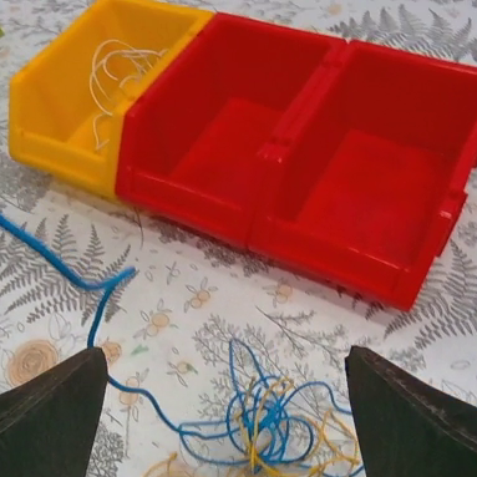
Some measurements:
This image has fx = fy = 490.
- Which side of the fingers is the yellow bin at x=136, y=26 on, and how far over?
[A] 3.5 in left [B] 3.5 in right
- [A]
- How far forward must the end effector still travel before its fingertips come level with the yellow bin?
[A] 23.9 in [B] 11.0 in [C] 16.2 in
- [C]
